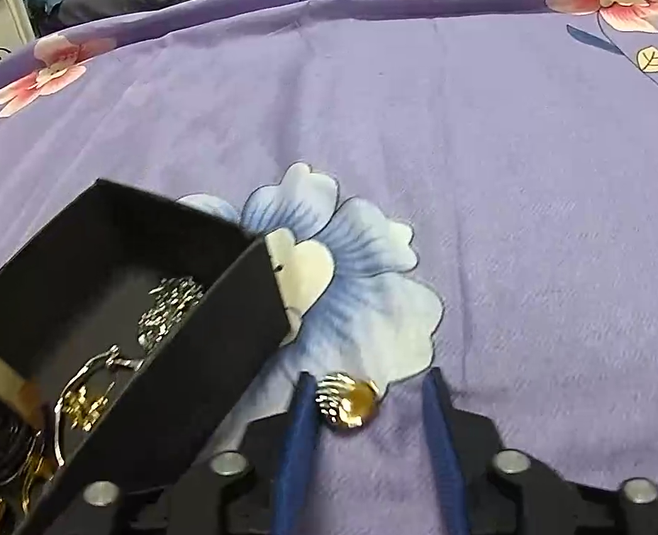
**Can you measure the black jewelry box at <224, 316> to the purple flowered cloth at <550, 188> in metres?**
0.14 m or so.

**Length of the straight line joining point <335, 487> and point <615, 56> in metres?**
~0.32 m

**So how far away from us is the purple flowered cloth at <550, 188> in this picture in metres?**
Looks like 0.17 m.

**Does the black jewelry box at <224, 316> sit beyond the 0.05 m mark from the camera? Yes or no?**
Yes

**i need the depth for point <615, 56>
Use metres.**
The camera is 0.24 m from point <615, 56>.

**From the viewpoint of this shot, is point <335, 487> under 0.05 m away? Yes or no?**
No

